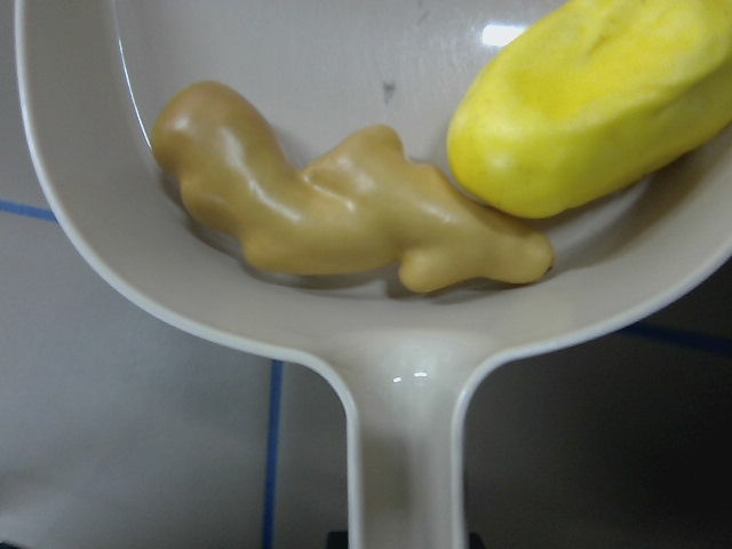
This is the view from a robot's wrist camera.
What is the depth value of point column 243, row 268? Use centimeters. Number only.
18.4
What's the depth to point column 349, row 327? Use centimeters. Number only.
15.9
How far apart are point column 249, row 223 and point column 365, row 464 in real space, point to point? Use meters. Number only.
0.083
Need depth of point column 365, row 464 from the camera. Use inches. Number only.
5.3
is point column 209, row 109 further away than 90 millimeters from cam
yes
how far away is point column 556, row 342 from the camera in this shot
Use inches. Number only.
5.2
